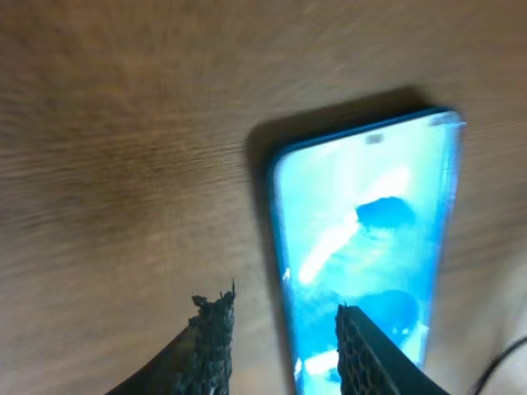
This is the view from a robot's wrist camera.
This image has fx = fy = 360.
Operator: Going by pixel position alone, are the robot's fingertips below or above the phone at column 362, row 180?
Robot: below
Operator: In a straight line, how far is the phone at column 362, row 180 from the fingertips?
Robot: ~2.2 inches
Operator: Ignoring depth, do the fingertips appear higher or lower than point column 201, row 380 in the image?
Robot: higher
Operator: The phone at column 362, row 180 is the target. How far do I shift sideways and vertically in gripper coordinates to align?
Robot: 1.0 inches to the right, then 0.9 inches up
